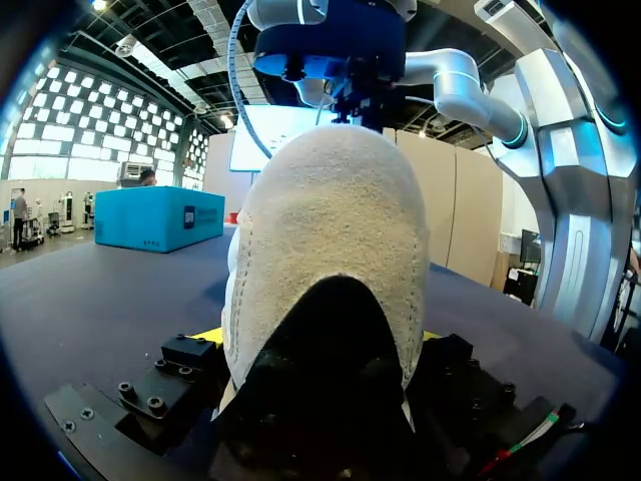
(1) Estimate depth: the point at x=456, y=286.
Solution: 314 mm
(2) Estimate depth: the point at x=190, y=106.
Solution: 4184 mm
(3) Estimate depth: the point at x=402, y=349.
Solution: 59 mm
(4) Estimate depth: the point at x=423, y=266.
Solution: 66 mm
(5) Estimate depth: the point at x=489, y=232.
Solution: 2098 mm
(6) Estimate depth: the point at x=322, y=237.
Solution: 62 mm
